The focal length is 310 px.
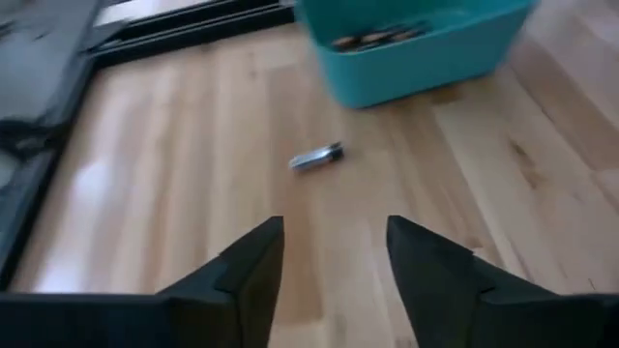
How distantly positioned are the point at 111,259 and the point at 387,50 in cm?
29.8

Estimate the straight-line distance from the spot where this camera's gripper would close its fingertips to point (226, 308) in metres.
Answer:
0.061

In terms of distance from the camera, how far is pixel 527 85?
0.301 meters

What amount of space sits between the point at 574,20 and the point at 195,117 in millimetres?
431

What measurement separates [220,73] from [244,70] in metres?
0.032

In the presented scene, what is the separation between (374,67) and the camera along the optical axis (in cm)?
26.4

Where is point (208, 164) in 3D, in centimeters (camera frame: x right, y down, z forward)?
(-10.5, -1.2, 31.8)

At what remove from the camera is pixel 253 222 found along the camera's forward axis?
274mm

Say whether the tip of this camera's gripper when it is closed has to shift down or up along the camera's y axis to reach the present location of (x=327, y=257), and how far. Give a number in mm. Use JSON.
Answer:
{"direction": "down", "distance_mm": 44}

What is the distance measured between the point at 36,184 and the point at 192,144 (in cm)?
16.8

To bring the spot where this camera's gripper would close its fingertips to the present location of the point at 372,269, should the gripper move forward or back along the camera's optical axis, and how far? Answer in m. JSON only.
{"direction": "forward", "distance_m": 0.125}

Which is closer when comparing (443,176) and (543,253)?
(543,253)

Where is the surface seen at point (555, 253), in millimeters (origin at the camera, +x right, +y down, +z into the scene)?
(172, 54, 218)

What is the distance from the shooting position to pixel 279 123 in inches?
13.09

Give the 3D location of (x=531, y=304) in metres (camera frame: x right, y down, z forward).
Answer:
(0.033, 0.020, 0.047)

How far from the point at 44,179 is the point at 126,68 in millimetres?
193

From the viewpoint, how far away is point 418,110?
0.308m

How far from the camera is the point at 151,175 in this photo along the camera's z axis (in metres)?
0.324

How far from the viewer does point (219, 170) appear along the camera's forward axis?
12.29 inches

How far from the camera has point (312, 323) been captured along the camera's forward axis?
222 millimetres

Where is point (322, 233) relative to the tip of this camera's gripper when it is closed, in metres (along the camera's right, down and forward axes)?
(-0.001, 0.028, 0.148)

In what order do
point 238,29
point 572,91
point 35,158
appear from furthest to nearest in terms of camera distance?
1. point 238,29
2. point 35,158
3. point 572,91

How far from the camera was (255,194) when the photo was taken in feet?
0.948

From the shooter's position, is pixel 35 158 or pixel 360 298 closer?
pixel 360 298

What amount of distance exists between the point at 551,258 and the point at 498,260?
35 millimetres

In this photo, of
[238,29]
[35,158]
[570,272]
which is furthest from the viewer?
[238,29]

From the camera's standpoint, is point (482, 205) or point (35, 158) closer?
point (482, 205)
